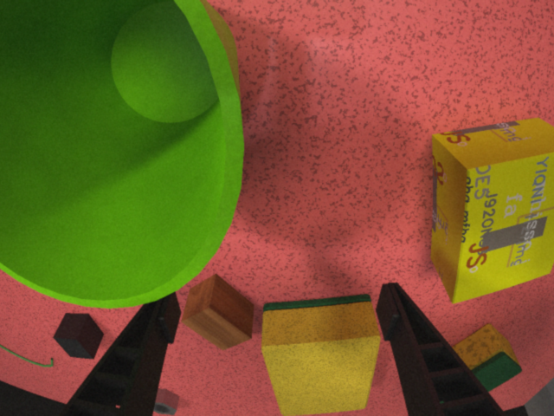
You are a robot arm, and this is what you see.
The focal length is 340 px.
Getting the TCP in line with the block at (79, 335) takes 15.4 cm to the left and 11.6 cm down.
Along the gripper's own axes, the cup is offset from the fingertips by 7.5 cm to the left, 4.4 cm up and 3.7 cm forward.
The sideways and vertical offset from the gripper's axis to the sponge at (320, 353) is 2.5 cm to the right and 9.4 cm down.
